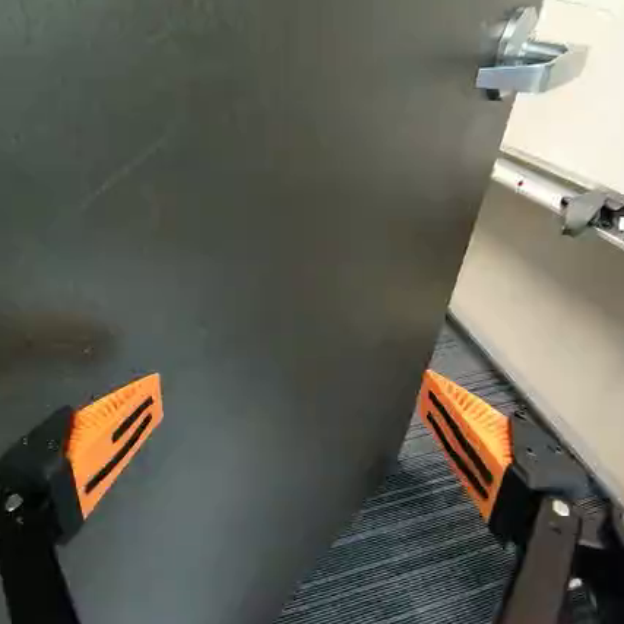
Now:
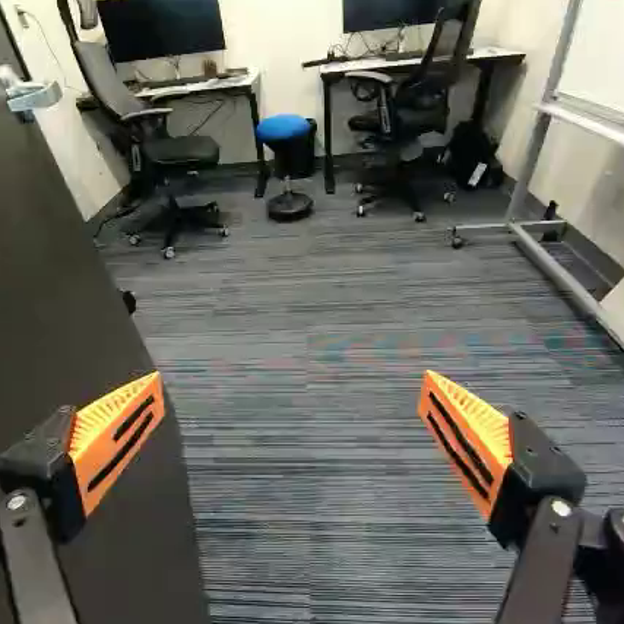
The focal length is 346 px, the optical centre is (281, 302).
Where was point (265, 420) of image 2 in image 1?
hidden
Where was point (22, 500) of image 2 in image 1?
on the gripper
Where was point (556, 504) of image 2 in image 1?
on the gripper
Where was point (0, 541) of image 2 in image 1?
on the gripper
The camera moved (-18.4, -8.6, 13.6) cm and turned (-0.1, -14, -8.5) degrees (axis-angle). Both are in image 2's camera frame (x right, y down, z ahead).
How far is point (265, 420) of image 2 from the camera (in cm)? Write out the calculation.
Match in image 1: hidden, so can't triangulate
Depth by eye ~ 116.1 cm
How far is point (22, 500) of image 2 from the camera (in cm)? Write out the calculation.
Match in image 1: it moves with the camera, so can't triangulate
Depth by eye ~ 10.2 cm
